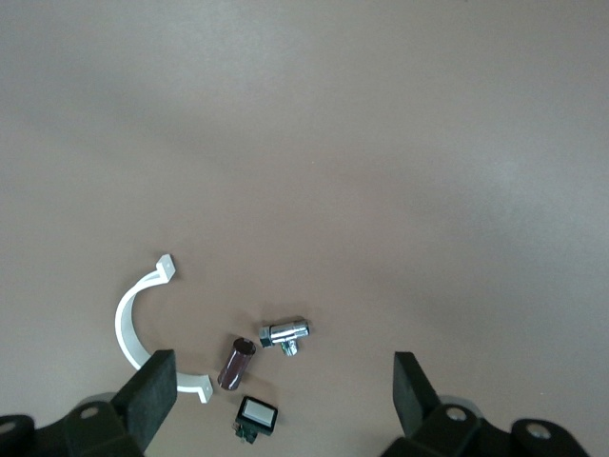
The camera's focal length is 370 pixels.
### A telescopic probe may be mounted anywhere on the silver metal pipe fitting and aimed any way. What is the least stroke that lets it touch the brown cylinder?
1.6 centimetres

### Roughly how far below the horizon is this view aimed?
72 deg

